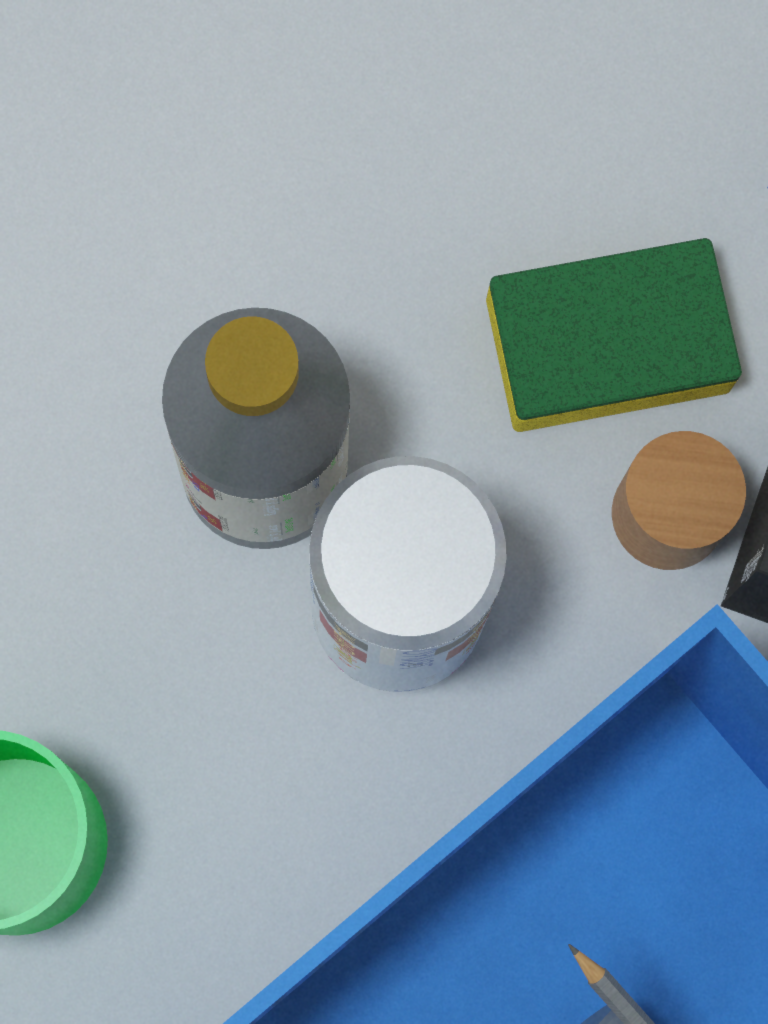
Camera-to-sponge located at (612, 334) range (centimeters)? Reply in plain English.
In camera coordinates, the sponge located at (612, 334) has a depth of 91.3 centimeters.

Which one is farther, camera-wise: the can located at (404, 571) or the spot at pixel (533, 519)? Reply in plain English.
In this photo, of the can located at (404, 571) and the spot at pixel (533, 519), the more distant one is the spot at pixel (533, 519).

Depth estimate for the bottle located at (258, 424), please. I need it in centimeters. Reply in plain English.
Looking through the camera, the bottle located at (258, 424) is about 78.9 centimeters away.

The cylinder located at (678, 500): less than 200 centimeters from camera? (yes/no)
yes

